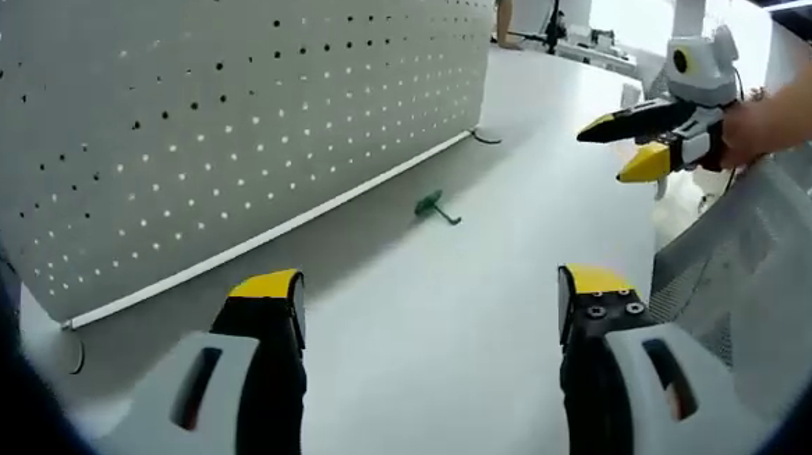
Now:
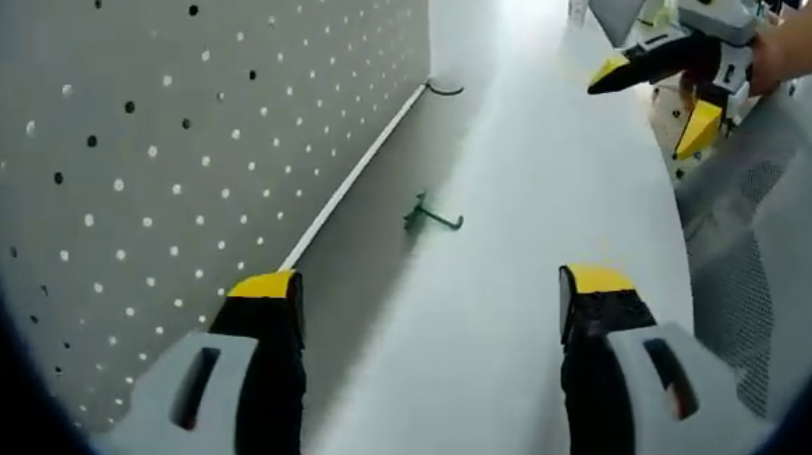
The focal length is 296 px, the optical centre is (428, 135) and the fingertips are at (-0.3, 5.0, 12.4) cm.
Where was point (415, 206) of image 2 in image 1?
[430, 199]
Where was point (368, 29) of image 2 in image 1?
[422, 73]
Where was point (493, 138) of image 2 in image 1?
[510, 177]
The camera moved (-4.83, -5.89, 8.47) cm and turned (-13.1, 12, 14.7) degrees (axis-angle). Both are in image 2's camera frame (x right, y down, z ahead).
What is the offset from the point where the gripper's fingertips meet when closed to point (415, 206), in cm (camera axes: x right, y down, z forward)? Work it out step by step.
In image 1: (430, 199)
Lens distortion: small
Without the rotation = (430, 199) rotated by (13.1, -12, -14.7) degrees = (376, 137)
Disparity in y = 137 - 206 = -69 px
Pixels from centre = 137 - 135 = 2 px
Depth = (focal length · move down - pixels from centre · move ahead) / disparity = (296 · (-5.89) - 2 · 8.47) / (-69) = (-1743.44 - 16.94) / (-69) = -1760.38 / (-69) = 25.5 cm
Right of the camera = (x - centre x) · depth / focal length = (415 - 428) · 25.5 / 296 = -1.1 cm
Down from the camera = (y - centre y) · depth / focal length = (206 - 135) · 25.5 / 296 = 6.1 cm
From the fingertips = (right, down, depth) - fingertips = (-1.1, 6.1, 25.5) - (-0.3, 5.0, 12.4) = (-0.8, 1.1, 13.1) cm
If I closed now, would that point be between the fingertips? no
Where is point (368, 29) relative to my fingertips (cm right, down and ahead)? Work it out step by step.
In image 1: (422, 73)
Lens distortion: too large to triangulate
Depth by eye ≈ 26.4 cm
Right of the camera ≈ -5.7 cm
Down from the camera ≈ -10.1 cm
From the fingertips = (right, down, depth) - fingertips = (-5.7, -10.1, 26.4) - (-0.3, 5.0, 12.4) = (-5.4, -15.1, 14.0) cm
If I closed now, would that point be between the fingertips? no
